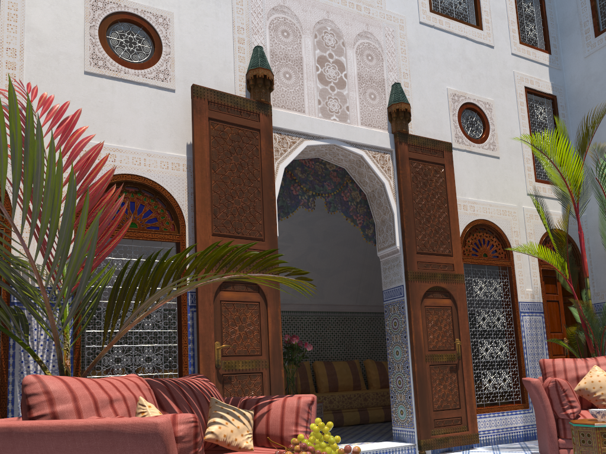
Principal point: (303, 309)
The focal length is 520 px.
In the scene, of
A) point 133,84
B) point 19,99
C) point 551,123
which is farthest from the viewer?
point 551,123

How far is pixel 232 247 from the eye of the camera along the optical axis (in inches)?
101

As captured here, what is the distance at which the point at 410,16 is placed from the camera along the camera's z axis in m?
4.46

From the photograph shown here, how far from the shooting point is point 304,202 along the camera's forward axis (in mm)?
4037

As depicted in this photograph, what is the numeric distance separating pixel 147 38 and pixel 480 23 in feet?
11.6

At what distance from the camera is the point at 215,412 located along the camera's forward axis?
223cm

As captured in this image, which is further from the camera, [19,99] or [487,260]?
[487,260]

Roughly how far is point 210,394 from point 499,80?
13.9 feet

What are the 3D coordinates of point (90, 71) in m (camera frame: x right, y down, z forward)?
(-1.29, -1.44, 3.15)

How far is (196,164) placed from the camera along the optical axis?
3251 mm

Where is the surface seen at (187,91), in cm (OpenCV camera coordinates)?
(-76, -143, 342)

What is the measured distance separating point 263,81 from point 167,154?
2.92 feet

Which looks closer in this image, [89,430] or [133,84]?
[89,430]

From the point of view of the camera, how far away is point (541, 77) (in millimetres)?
5180

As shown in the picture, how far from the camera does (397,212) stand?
408 cm

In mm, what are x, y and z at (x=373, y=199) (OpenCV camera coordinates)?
(577, -892, 4228)

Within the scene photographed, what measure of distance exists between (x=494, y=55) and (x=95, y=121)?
3.75 metres

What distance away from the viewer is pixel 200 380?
240 cm

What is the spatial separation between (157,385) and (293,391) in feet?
8.06

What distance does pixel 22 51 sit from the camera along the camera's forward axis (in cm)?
299

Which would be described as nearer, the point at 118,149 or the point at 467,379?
the point at 118,149

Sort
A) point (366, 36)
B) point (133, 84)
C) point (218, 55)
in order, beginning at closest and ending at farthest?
point (133, 84) → point (218, 55) → point (366, 36)

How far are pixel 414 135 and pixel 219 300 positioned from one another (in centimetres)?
219
